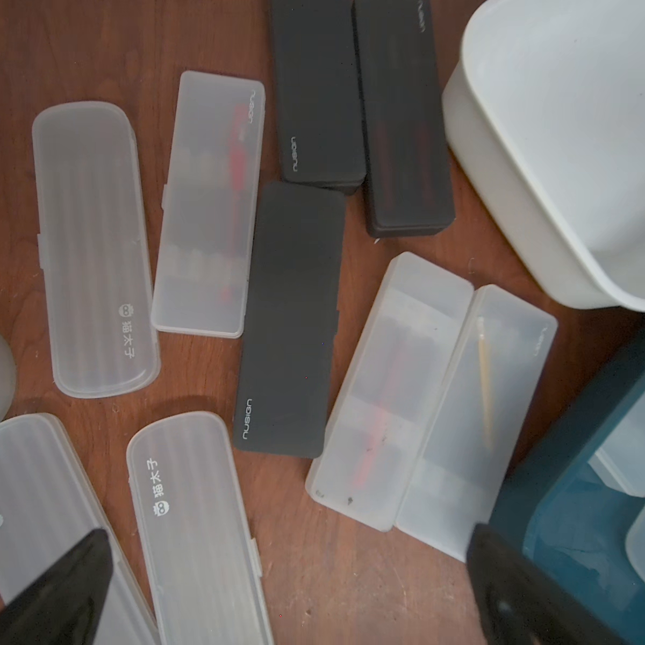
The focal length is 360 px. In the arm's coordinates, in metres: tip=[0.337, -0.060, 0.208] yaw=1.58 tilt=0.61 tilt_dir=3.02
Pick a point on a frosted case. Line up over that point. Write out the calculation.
Frosted case: pixel (94, 263)
Where the gripper would land: (273, 434)
Error right in the picture: about -0.136 m
Error up in the picture: about 0.122 m
Picture right, in the arm's axes = (cos(yaw), sin(yaw)) = (cos(1.58), sin(1.58)) = (-0.009, 1.000)
Picture up, in the arm's axes = (-sin(yaw), cos(yaw)) = (-1.000, -0.009)
Move = error right * picture right + error up * picture up = -0.136 * (-0.009, 1.000) + 0.122 * (-1.000, -0.009) = (-0.121, -0.137) m
Target = tip + move = (0.337, -0.060) + (-0.121, -0.137) = (0.216, -0.197) m
Length of the move = sqrt((-0.121)^2 + (-0.137)^2) = 0.183 m
Lined up already (within 0.02 m)? 0.183 >= 0.02, so no
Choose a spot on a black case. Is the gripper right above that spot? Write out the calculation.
Black case: pixel (299, 227)
Where the gripper would land: (273, 434)
Error right in the picture: about 0.020 m
Error up in the picture: about 0.150 m
Picture right, in the arm's axes = (cos(yaw), sin(yaw)) = (cos(1.58), sin(1.58)) = (-0.009, 1.000)
Picture up, in the arm's axes = (-sin(yaw), cos(yaw)) = (-1.000, -0.009)
Move = error right * picture right + error up * picture up = 0.020 * (-0.009, 1.000) + 0.150 * (-1.000, -0.009) = (-0.150, 0.019) m
Target = tip + move = (0.337, -0.060) + (-0.150, 0.019) = (0.187, -0.041) m
Length of the move = sqrt((-0.150)^2 + 0.019^2) = 0.151 m
Lined up (within 0.02 m)? 0.151 >= 0.02, so no
